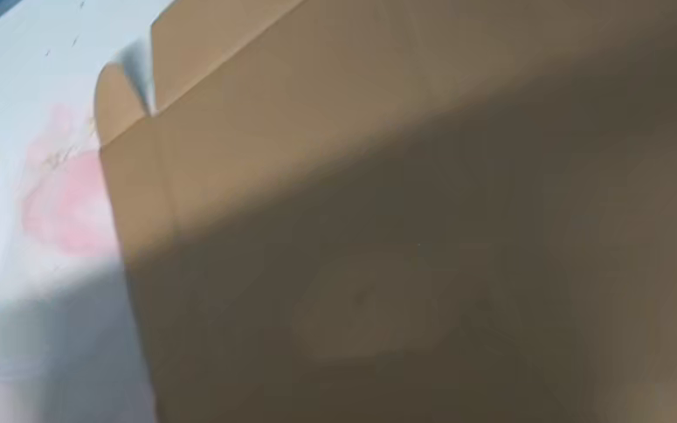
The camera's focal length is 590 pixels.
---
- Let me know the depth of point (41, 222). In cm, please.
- The depth is 43.7 centimeters.
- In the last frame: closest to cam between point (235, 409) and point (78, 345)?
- Point (235, 409) is closer.
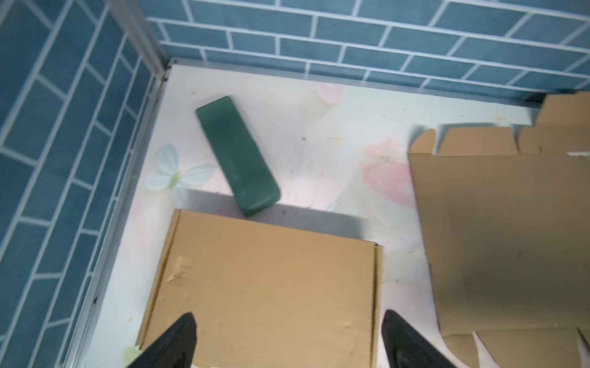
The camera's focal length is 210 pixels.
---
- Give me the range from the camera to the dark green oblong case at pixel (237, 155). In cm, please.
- 33.8 centimeters or so.
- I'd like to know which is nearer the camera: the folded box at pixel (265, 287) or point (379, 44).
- The nearer one is the folded box at pixel (265, 287).
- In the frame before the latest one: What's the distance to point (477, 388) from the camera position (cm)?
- Looks like 29.4 centimeters.
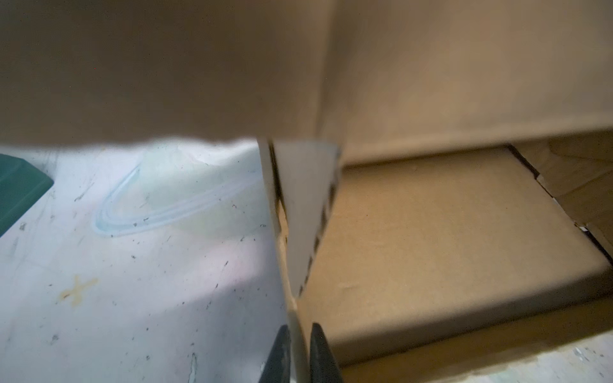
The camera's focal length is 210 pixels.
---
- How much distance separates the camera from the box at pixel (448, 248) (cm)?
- 19.0 centimeters from the camera.
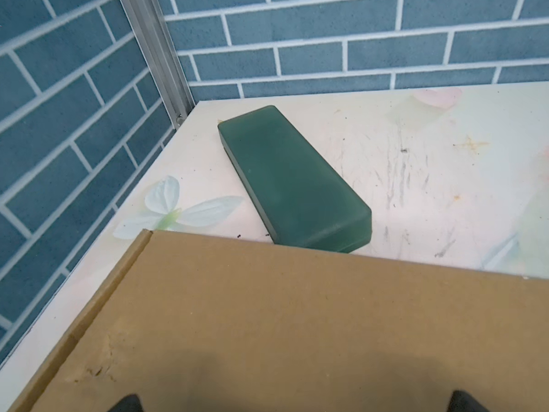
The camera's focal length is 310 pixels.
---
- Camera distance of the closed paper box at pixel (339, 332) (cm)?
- 12.9 centimeters.
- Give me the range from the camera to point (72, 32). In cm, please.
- Around 34.2 centimeters.
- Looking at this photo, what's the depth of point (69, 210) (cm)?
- Approximately 33.3 centimeters.
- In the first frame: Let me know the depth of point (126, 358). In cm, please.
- Approximately 37.7 centimeters.
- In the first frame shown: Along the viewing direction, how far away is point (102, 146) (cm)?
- About 42.0 centimeters from the camera.
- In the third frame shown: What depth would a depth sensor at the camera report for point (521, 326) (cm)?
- 16.3 centimeters, roughly.
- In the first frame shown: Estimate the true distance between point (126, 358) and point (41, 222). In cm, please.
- 14.0 centimeters or so.
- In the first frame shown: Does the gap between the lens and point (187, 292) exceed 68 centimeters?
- no
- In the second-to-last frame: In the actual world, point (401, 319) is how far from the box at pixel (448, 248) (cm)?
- 7.7 centimeters or so.
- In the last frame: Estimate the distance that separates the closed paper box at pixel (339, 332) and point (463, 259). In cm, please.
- 12.8 centimeters
